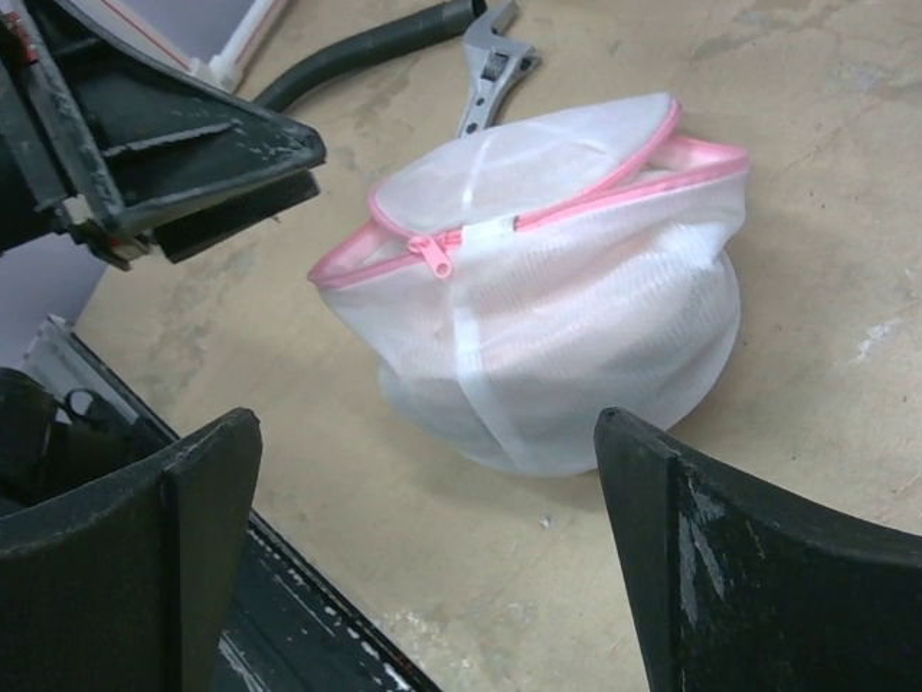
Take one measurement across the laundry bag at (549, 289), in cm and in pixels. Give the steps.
True size ≈ 16.8 cm
Edge pixels: (383, 390), (746, 170)
Size in the image = √((746 - 383)² + (390 - 170)²) = 424 px
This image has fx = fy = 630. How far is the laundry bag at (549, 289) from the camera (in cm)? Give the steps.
Distance from the camera = focal length × true size / size in the image = 630 × 16.8 / 424 = 25.0 cm
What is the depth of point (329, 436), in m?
0.41
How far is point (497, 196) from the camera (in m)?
0.28
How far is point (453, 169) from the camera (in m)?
0.30
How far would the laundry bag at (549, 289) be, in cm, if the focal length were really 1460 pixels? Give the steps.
Distance from the camera = focal length × true size / size in the image = 1460 × 16.8 / 424 = 57.8 cm
